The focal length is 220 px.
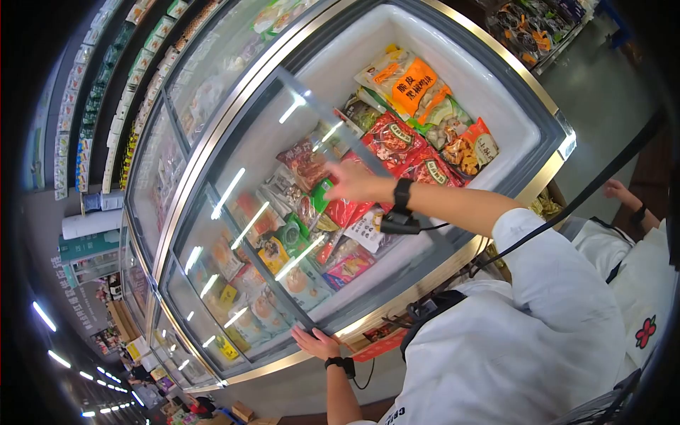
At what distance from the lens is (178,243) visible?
30.16 inches

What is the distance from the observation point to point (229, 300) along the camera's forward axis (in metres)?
1.094

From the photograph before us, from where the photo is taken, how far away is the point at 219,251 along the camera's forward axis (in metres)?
1.024

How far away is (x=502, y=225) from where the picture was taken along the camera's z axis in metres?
0.254

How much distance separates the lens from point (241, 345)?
3.252 feet

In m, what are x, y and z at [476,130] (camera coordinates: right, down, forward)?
(0.477, -0.329, 0.688)

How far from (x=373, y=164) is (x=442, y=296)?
36.4cm

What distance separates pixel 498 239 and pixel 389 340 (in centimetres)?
56.4

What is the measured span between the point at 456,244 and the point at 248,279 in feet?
3.541

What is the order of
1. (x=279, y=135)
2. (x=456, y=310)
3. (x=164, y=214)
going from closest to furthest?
(x=456, y=310) → (x=279, y=135) → (x=164, y=214)

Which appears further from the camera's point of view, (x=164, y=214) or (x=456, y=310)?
(x=164, y=214)

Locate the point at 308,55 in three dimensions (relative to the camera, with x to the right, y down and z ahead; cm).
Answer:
(-12.9, -48.3, 51.3)

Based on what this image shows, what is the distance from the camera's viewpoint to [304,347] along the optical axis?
1.924ft

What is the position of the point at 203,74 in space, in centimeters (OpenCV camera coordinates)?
(-148.8, -143.3, 144.7)

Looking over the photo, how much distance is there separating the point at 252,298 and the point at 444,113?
3.904ft

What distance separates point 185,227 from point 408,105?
102.9 centimetres

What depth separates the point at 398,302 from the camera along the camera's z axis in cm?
51.5

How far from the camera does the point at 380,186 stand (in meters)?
0.366

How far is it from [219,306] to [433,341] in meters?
1.173

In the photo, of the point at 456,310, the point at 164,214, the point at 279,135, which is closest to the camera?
the point at 456,310

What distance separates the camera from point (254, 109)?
56.1 centimetres

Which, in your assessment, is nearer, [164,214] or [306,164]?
[306,164]
